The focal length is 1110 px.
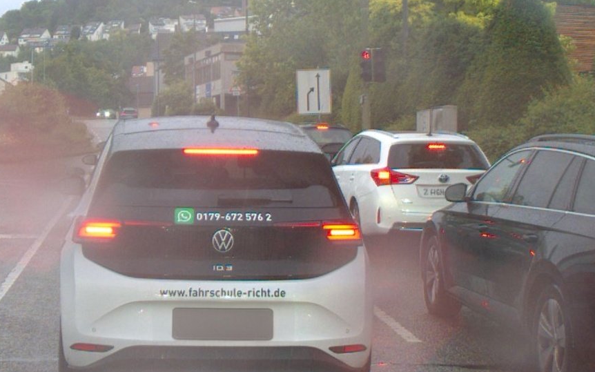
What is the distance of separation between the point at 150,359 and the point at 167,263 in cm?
47

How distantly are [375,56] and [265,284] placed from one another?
78.7 ft

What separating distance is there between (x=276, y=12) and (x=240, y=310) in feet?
176

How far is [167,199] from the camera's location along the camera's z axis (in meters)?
5.82

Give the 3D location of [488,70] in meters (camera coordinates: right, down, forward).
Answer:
(4.51, -2.63, 27.14)

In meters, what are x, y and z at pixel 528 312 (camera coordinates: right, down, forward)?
(1.45, 0.76, 7.33)

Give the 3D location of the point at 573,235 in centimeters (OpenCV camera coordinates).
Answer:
(144, 24, 607)

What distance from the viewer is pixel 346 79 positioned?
42790 mm

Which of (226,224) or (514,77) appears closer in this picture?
(226,224)

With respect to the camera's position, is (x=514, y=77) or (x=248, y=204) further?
(x=514, y=77)

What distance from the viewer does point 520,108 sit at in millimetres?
26265

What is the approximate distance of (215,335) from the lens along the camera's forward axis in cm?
575

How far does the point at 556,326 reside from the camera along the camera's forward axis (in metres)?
6.82

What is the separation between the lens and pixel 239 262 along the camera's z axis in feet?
19.0

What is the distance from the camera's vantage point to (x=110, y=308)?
5.70 metres

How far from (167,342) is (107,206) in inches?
29.3

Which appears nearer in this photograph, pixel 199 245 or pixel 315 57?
pixel 199 245

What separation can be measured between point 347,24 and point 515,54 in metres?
20.9

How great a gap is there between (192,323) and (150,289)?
266 mm

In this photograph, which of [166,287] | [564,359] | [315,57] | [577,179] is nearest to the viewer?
[166,287]

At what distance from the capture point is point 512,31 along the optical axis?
2673cm

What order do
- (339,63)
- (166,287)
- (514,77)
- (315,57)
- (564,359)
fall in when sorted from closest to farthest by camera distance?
(166,287), (564,359), (514,77), (339,63), (315,57)

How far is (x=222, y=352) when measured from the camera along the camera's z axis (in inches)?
226
